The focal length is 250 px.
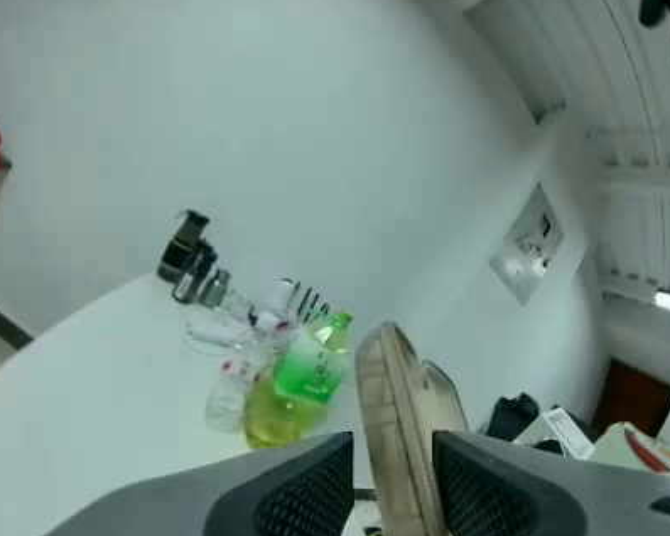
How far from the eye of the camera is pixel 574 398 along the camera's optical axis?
223.3cm

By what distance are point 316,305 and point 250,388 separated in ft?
2.44

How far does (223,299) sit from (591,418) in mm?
5610

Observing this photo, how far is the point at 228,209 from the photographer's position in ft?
3.32

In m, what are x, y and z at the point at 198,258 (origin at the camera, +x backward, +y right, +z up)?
(-0.765, -0.414, 0.036)

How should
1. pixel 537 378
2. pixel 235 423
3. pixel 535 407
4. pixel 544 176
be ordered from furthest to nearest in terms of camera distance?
pixel 537 378
pixel 535 407
pixel 544 176
pixel 235 423

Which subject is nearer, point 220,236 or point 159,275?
point 159,275

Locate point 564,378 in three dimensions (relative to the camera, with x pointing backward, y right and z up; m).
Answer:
(-2.009, 2.627, -1.228)

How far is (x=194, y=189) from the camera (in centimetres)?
96.5

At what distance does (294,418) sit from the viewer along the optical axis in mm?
407

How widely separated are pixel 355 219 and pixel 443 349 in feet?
2.50

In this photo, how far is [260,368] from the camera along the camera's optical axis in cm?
40.4

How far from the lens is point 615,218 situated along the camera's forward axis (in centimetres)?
143.1

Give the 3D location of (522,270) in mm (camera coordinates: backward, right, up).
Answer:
(-1192, 1040, 17)

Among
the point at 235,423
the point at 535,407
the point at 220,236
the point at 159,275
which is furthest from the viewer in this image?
the point at 535,407

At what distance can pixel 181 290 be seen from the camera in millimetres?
767

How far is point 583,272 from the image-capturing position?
5.893 ft

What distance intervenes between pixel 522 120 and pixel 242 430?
2.03 meters

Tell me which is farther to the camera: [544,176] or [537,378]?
[537,378]

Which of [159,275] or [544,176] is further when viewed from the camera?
[544,176]

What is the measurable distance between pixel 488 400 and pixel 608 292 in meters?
2.76

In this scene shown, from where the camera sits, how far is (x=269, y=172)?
1.02 metres

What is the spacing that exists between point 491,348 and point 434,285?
528mm
